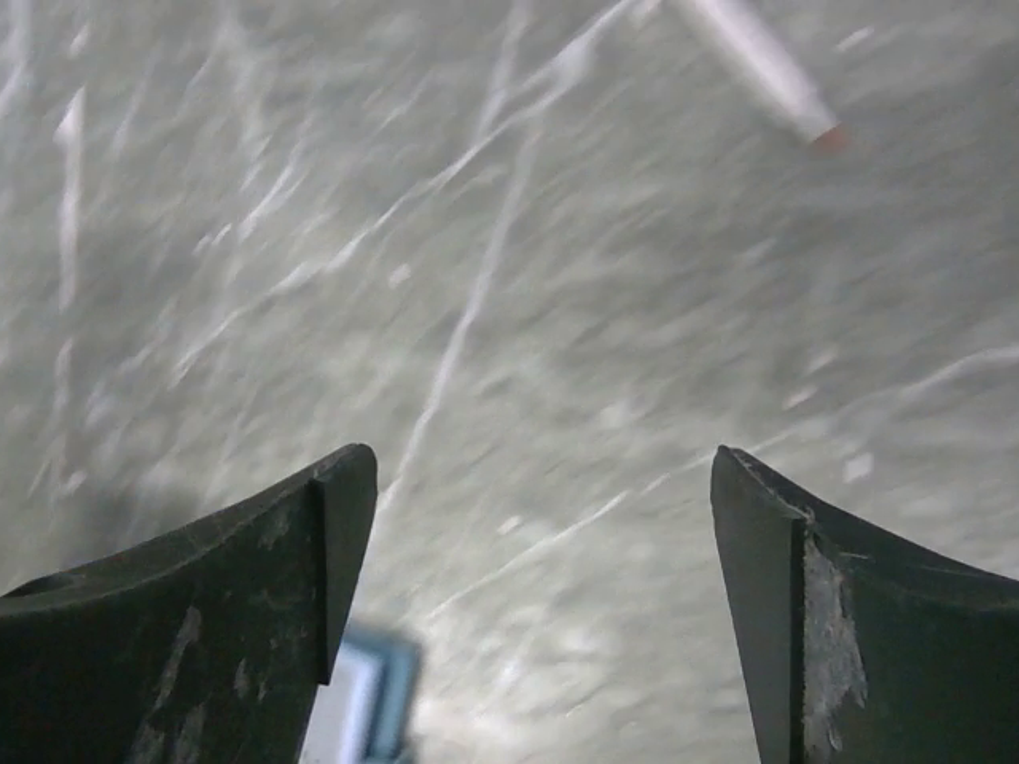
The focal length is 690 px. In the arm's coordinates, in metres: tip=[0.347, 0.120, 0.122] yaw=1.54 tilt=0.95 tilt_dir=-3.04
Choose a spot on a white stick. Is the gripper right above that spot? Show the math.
White stick: pixel (763, 64)
Going straight down, the gripper lands at: (608, 448)
Error right in the image ~ 0.058 m
Error up in the image ~ 0.138 m
Image right, in the arm's axes = (cos(yaw), sin(yaw)) = (cos(1.54), sin(1.54)) = (0.031, 1.000)
Image up, in the arm's axes = (-sin(yaw), cos(yaw)) = (-1.000, 0.031)
Move = error right * image right + error up * image up = 0.058 * (0.031, 1.000) + 0.138 * (-1.000, 0.031) = (-0.136, 0.062) m
Goal = tip + move = (0.347, 0.120) + (-0.136, 0.062) = (0.211, 0.182) m
Distance to move = sqrt((-0.136)**2 + 0.062**2) = 0.149 m
Lined up (within 0.02 m)? 0.149 >= 0.02, so no
